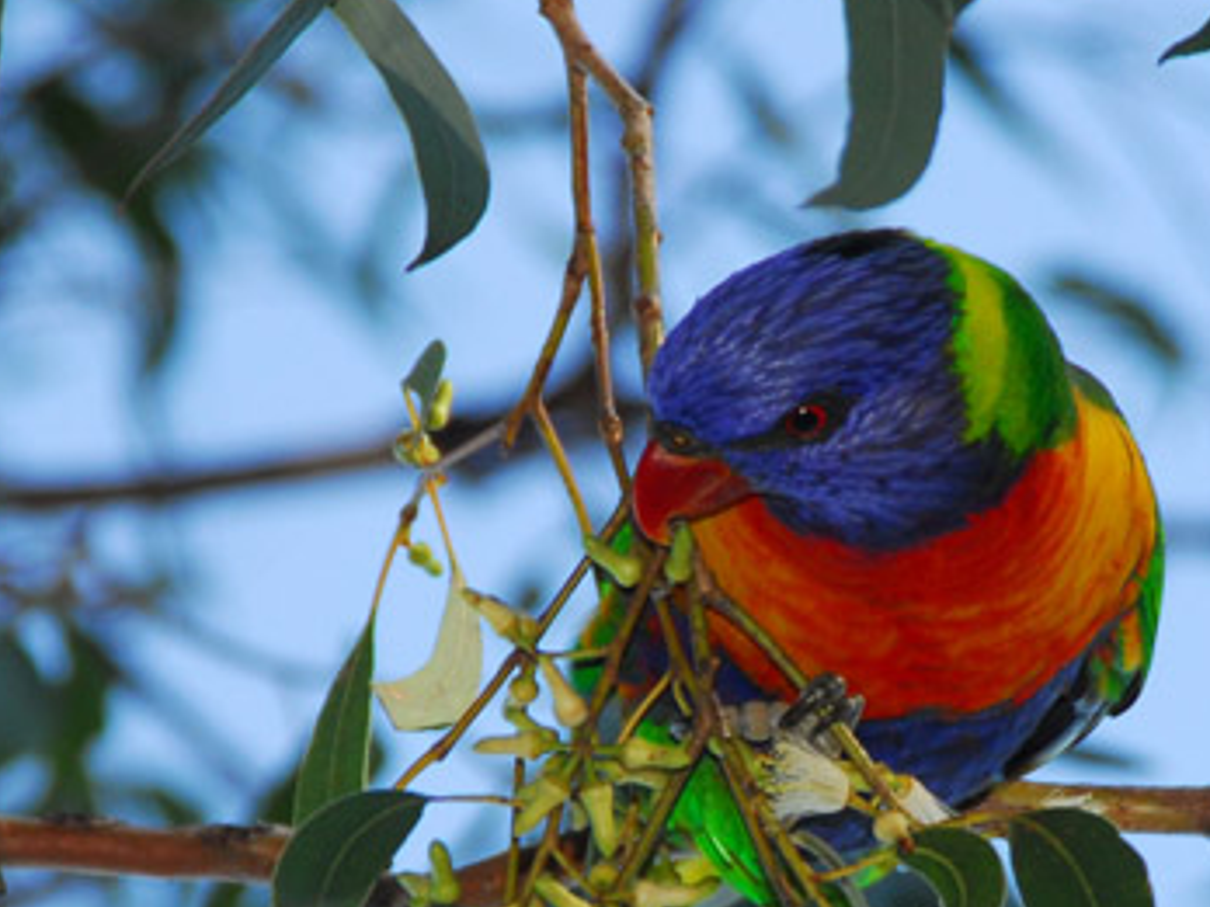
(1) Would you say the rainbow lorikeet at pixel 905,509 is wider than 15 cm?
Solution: No
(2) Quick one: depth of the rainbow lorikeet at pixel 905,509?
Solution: 53.3 cm
